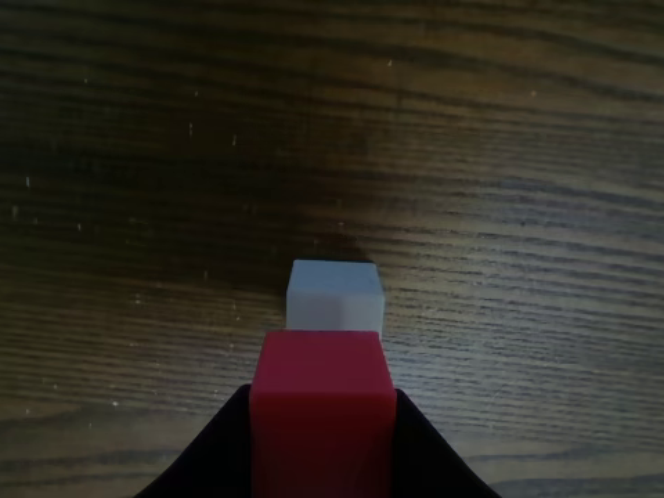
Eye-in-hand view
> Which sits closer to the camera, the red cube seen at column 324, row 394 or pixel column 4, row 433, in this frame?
That would be the red cube seen at column 324, row 394.
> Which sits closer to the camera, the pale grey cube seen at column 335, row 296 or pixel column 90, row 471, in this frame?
That would be the pale grey cube seen at column 335, row 296.
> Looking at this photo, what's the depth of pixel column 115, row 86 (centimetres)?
It's about 12.7 centimetres away.
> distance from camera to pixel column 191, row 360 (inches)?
6.0 inches or so.
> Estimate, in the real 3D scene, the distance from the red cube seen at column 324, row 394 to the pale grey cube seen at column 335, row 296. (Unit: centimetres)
4.1 centimetres or so.
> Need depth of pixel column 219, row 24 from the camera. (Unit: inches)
Around 4.8 inches.
